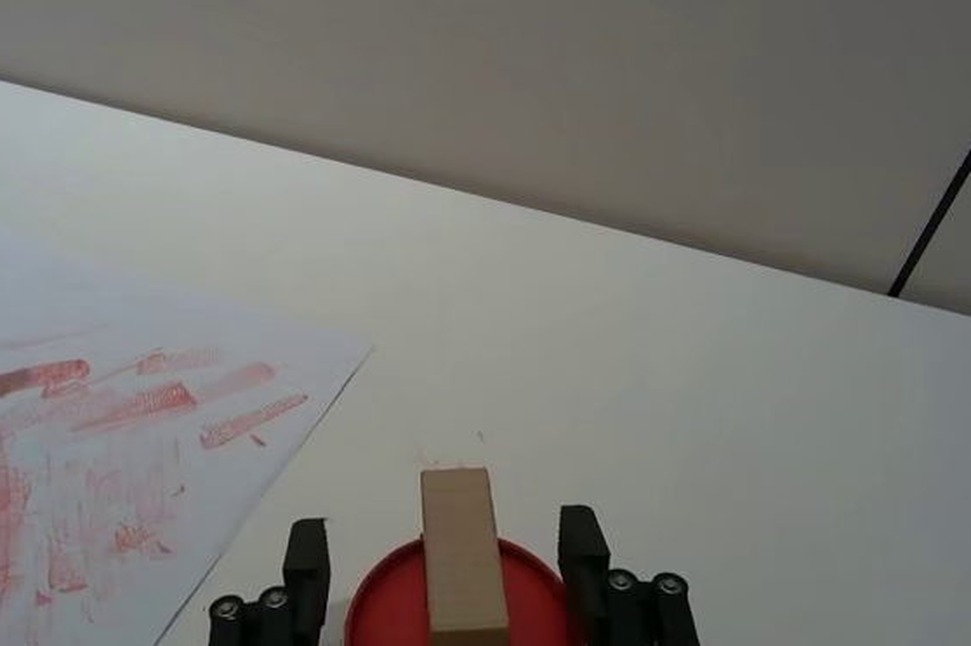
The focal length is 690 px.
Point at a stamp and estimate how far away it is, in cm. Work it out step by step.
Position in the image: (461, 596)
Endpoints: (426, 575), (500, 568)
Apparent span = √((500 - 426)² + (575 - 568)²) = 74 px
Physical span ≈ 1.6 cm
Depth = focal length × physical span / apparent span = 690 × 1.6 / 74 = 14.9 cm
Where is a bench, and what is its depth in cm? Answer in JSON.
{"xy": [671, 381], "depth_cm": 27.1}
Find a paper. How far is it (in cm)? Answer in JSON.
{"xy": [47, 485], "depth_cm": 22.4}
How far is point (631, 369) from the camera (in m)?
0.275
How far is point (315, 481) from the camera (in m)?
0.231
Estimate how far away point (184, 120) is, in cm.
45.1
